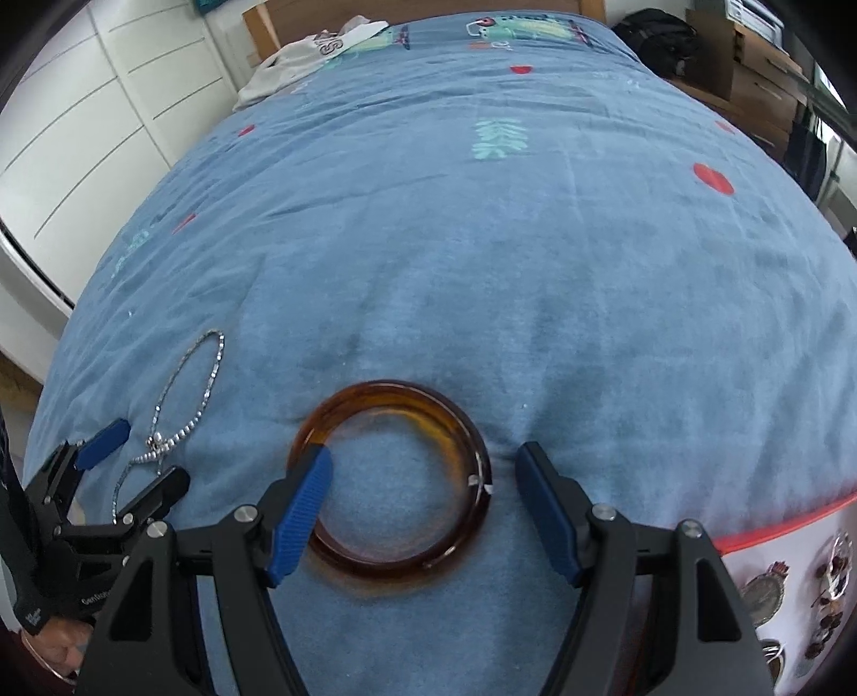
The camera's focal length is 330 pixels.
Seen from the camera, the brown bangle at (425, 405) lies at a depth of 11.8cm.
